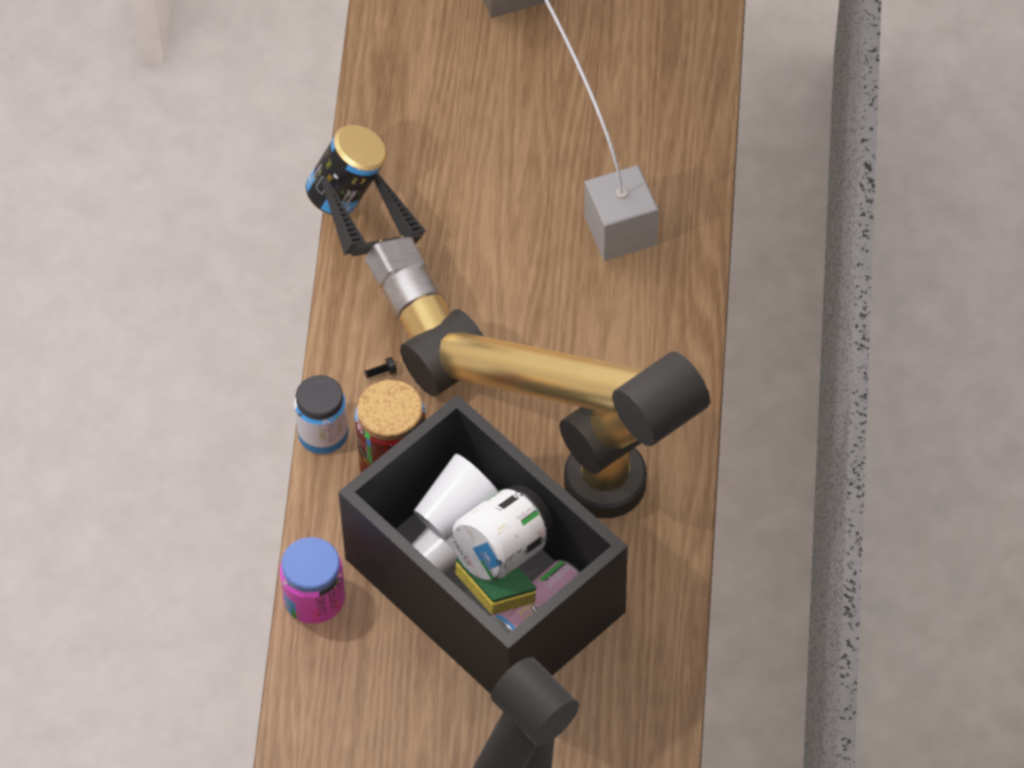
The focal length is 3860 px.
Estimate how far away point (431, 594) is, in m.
4.689
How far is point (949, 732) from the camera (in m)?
5.617
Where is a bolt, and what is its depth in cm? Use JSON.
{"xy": [382, 368], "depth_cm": 498.8}
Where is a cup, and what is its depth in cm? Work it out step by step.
Location: (453, 496)
Edge pixels: (425, 524), (478, 471)
Apparent size = sqrt((478 - 425)^2 + (524 - 471)^2) = 75 px
Actual size: about 9.2 cm
Distance = focal length * actual size / apparent size = 3860 * 9.2 / 75 = 473.5 cm
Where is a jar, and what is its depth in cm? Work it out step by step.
Location: (321, 414)
Edge pixels: (296, 416), (346, 411)
Apparent size = sqrt((346 - 296)^2 + (416 - 411)^2) = 50 px
Actual size: about 6.3 cm
Distance = focal length * actual size / apparent size = 3860 * 6.3 / 50 = 486.4 cm
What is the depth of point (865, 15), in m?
4.896
